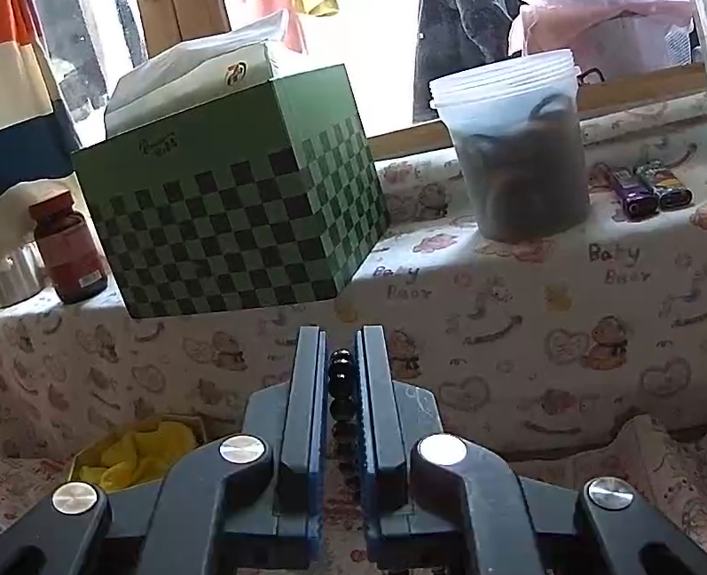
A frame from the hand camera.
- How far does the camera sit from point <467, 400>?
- 352 millimeters
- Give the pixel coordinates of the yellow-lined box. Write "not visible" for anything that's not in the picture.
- <140, 451>
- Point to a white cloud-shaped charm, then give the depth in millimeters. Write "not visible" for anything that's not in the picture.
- not visible
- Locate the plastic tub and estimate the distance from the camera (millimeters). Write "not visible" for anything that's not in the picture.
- <522, 153>, 298 millimeters
